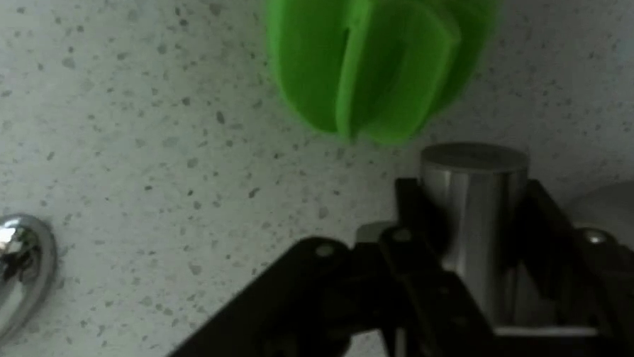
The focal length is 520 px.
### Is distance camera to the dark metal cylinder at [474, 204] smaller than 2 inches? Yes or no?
No.

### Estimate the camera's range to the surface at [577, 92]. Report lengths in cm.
I'd say 19.0 centimetres.

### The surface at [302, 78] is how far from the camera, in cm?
About 13.3 centimetres.

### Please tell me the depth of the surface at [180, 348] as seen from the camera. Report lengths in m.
The depth is 0.093 metres.

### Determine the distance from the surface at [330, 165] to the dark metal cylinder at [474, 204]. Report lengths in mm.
Close to 54 millimetres.

